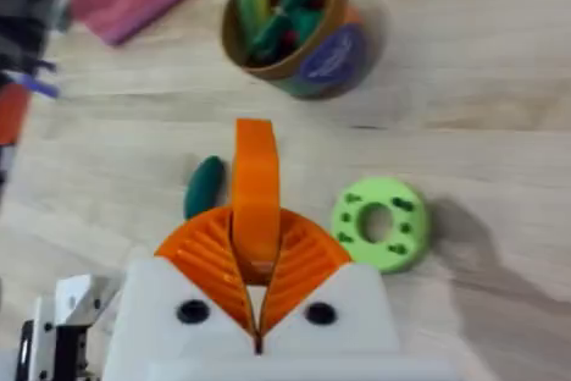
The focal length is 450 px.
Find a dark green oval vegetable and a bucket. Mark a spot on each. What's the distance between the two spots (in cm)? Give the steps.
Dark green oval vegetable: pixel (205, 185), depth ~ 54.6 cm
Bucket: pixel (321, 68), depth ~ 44.3 cm
Offset in the image plane ~ 16.9 cm
Depth offset = 54.6 - 44.3 = 10.3 cm
Straight-line distance = sqrt(offset in the image plane**2 + depth offset**2) = sqrt(16.9**2 + 10.3**2) = 19.8 cm
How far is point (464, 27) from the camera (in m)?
0.426
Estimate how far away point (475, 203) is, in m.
0.378
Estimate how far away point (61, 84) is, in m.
0.890
